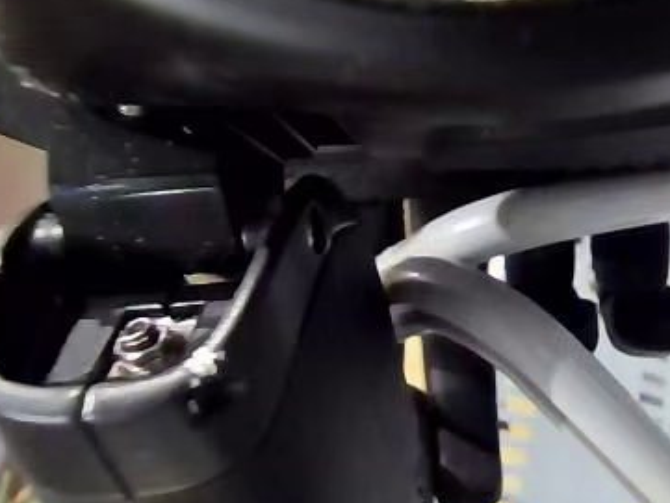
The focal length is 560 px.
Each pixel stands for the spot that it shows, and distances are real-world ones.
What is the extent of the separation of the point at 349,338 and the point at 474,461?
0.051 metres

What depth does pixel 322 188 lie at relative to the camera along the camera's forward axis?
2.71 inches

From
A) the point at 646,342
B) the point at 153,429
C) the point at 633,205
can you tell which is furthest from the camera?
the point at 646,342

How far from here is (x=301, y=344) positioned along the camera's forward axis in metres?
0.060

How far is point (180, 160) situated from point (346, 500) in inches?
1.65

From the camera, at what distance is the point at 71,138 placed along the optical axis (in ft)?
0.225

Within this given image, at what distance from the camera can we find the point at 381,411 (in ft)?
0.244

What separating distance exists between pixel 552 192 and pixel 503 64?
48 millimetres

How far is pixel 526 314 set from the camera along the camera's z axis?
0.086 meters

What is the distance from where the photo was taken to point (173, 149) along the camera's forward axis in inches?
2.57

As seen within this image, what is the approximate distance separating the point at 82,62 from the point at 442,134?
0.117 feet

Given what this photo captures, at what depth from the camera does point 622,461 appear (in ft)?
0.285

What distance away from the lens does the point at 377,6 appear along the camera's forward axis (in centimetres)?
4.9

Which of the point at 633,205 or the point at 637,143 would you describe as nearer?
the point at 637,143

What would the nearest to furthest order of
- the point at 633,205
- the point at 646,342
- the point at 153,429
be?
1. the point at 153,429
2. the point at 633,205
3. the point at 646,342

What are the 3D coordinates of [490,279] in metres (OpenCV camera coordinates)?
(0.025, 0.005, 0.089)

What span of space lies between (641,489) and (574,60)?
0.252ft

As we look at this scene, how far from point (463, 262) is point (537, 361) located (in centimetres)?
2.0

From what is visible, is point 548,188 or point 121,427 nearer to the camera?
point 121,427

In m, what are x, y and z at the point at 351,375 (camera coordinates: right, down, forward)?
(0.002, 0.015, 0.068)

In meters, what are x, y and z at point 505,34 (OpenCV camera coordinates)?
(0.015, -0.020, 0.050)

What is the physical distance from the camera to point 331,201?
0.069m

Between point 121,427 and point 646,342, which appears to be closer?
point 121,427
